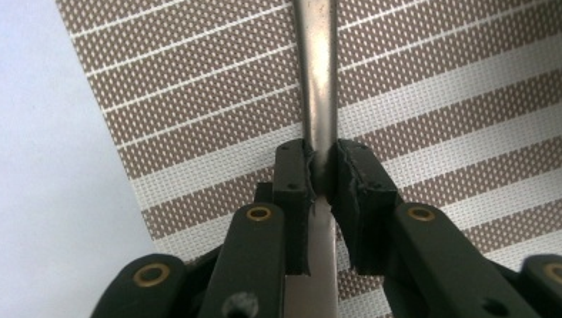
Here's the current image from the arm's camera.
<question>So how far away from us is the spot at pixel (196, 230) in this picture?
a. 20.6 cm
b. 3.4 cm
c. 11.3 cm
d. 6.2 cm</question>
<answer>c</answer>
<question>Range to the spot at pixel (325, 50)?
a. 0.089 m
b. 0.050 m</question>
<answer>a</answer>
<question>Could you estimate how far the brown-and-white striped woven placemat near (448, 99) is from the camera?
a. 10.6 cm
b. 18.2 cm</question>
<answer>a</answer>
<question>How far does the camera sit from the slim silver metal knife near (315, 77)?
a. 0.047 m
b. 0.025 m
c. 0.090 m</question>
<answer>c</answer>
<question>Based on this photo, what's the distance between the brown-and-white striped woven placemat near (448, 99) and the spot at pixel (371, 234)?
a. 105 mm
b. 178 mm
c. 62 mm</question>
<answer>c</answer>
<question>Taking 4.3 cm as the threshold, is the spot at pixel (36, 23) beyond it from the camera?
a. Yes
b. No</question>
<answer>a</answer>
